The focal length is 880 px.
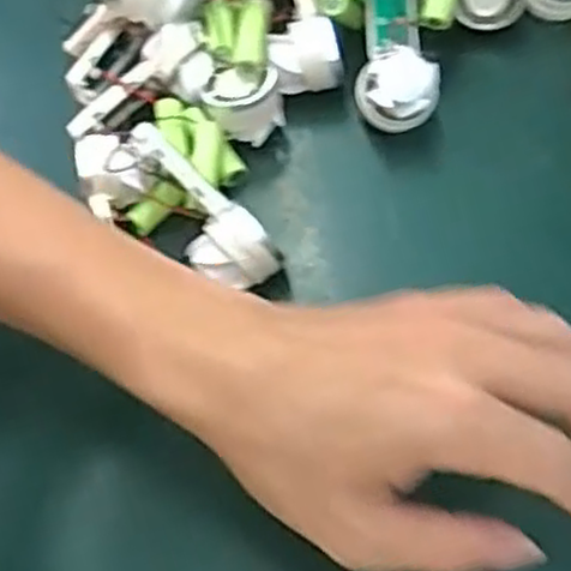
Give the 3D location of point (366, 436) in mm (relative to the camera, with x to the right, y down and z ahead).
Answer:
(26, 48, 285)

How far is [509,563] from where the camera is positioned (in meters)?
0.312

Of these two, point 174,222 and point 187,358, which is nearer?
point 187,358

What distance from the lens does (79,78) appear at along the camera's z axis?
48.1 centimetres

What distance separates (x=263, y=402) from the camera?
29.7 cm

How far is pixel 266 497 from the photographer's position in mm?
305

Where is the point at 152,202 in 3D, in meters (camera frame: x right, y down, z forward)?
(-0.069, -0.043, 0.456)

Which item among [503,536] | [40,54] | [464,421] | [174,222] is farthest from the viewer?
[40,54]

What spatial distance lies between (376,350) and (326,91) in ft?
0.740

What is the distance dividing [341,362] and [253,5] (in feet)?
0.814

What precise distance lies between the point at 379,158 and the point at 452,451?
0.757 ft

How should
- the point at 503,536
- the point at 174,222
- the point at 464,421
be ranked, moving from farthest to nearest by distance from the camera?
the point at 174,222, the point at 503,536, the point at 464,421

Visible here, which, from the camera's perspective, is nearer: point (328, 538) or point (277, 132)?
point (328, 538)

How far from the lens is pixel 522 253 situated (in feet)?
1.457

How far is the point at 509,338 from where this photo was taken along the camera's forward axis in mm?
311

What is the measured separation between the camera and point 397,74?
449mm

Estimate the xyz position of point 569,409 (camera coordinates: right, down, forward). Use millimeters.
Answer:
(100, 44, 313)

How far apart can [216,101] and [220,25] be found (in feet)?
0.174

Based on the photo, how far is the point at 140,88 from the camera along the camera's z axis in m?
0.475

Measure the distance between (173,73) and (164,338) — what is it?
216mm

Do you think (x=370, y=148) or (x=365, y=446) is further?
(x=370, y=148)

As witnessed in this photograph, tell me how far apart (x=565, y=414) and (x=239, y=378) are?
116mm

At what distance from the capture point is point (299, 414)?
0.292 m
